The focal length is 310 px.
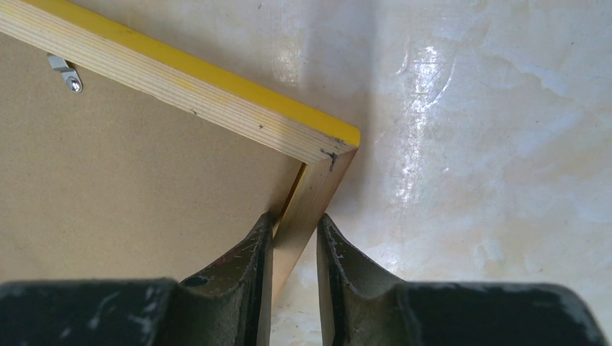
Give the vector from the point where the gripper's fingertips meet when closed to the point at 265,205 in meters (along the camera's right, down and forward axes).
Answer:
(-0.017, -0.005, 0.007)

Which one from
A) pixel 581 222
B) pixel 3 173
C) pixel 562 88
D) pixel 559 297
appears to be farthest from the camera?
pixel 3 173

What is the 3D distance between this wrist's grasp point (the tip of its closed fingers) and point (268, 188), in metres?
0.020

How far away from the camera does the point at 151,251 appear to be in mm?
183

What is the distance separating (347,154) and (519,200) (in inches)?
3.16

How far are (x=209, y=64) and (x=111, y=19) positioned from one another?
43 millimetres

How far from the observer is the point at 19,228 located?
19.2 centimetres

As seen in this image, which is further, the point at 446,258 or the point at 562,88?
the point at 446,258

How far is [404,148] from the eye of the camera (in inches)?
5.17

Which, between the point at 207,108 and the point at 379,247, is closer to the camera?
the point at 207,108

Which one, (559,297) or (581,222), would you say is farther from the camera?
(581,222)

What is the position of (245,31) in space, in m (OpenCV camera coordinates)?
(-0.023, -0.055, 0.118)

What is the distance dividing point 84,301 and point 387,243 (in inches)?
5.57

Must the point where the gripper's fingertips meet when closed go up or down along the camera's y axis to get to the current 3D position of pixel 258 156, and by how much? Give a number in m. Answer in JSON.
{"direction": "up", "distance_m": 0.029}

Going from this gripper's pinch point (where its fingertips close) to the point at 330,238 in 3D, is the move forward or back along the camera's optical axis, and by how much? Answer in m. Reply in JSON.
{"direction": "back", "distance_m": 0.041}

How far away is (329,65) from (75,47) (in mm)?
98

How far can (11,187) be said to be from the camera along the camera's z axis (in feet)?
0.584

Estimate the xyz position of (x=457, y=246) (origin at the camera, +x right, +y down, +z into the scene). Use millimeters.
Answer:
(74, 35, 152)

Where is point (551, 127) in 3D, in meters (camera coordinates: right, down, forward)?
(0.094, -0.018, 0.118)

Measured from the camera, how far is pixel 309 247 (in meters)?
0.098

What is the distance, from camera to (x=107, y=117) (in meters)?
0.147

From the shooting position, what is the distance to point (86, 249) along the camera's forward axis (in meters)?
0.190

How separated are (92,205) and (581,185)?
0.240 metres

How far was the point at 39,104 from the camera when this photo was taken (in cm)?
15.0

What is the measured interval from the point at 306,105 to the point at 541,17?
8.6cm

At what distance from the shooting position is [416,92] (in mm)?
120

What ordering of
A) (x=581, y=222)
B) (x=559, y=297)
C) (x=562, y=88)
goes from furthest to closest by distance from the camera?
(x=581, y=222) > (x=562, y=88) > (x=559, y=297)
